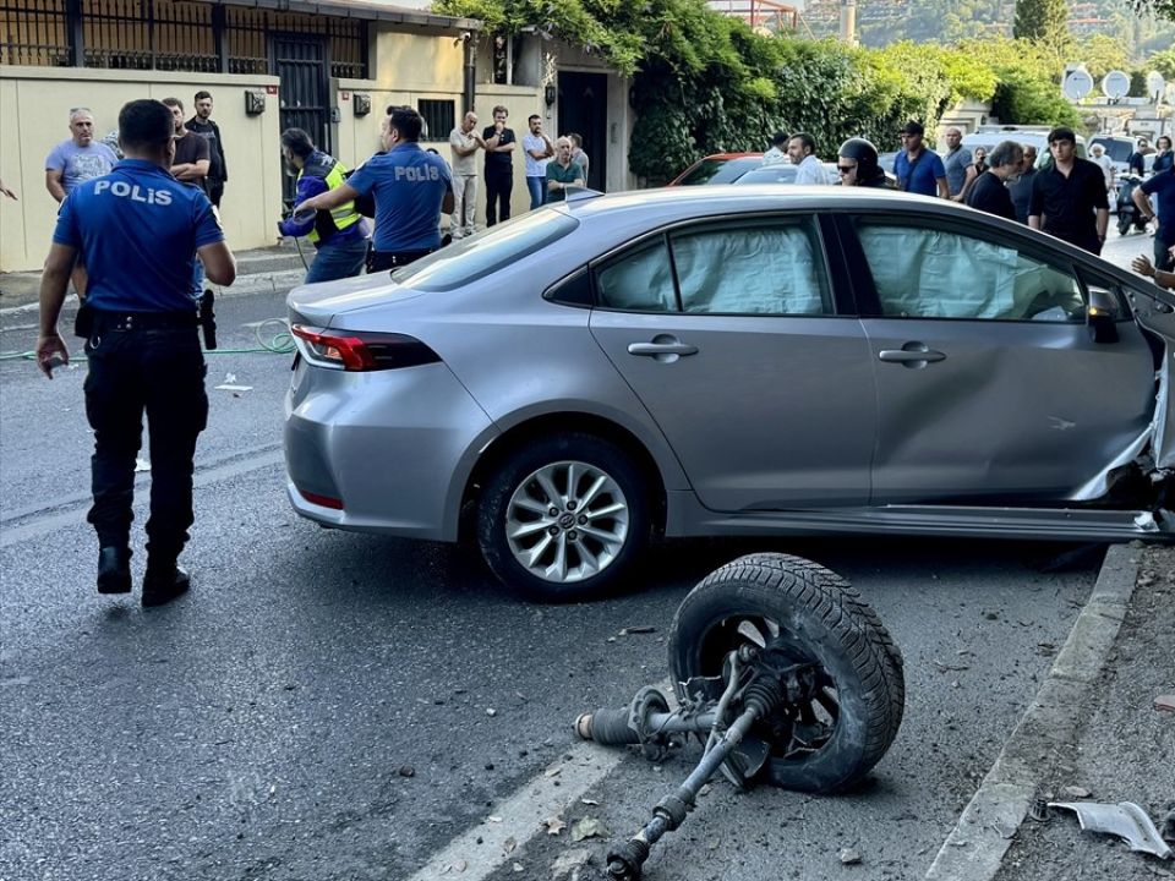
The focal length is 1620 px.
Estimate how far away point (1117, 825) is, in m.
4.36
